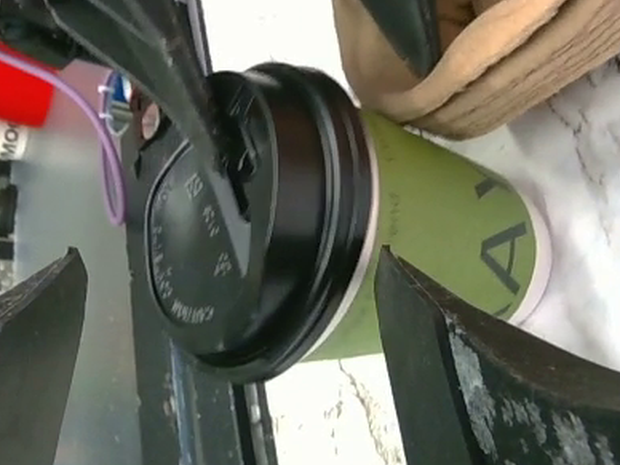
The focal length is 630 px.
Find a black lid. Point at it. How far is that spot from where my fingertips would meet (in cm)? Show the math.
Where the fingertips would meet: pixel (229, 271), depth ≈ 14.9 cm
Black lid: pixel (248, 285), depth ≈ 15.3 cm
Ahead = object depth - fingertip depth = 15.3 - 14.9 = 0.4 cm
Right of the fingertips ≈ 0.4 cm
Down from the fingertips ≈ 0.4 cm
Distance = √(ahead² + right² + down²) = √(0.4² + 0.4² + 0.4²) = 0.7 cm
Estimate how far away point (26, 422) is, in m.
0.107
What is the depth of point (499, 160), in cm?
23.9
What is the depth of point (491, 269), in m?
0.192
